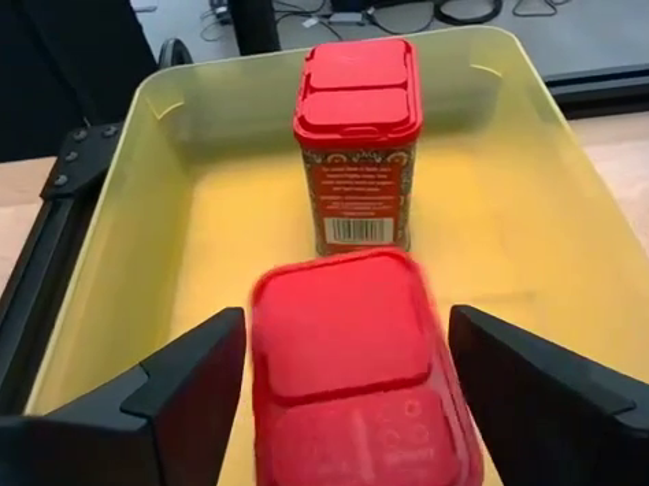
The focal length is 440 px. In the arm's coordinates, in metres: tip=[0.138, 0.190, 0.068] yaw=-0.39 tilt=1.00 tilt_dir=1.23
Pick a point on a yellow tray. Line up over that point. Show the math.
Yellow tray: at (515, 221)
Spot straight below the gripper: (339, 327)
Error right in the image ≈ 0.094 m
Error up in the image ≈ 0.096 m
Image right, in the arm's axes = (cos(yaw), sin(yaw)) = (cos(-0.39), sin(-0.39)) = (0.925, -0.380)
Image up, in the arm's axes = (-sin(yaw), cos(yaw)) = (0.380, 0.925)
Move = error right × image right + error up × image up = 0.094 × (0.925, -0.380) + 0.096 × (0.380, 0.925) = (0.123, 0.053) m
New position = tip + move = (0.138, 0.190) + (0.123, 0.053) = (0.261, 0.243) m
Length of the move = √(0.123² + 0.053²) = 0.134 m
Already lined up (within 0.02 m)? 0.134 ≥ 0.02, so no
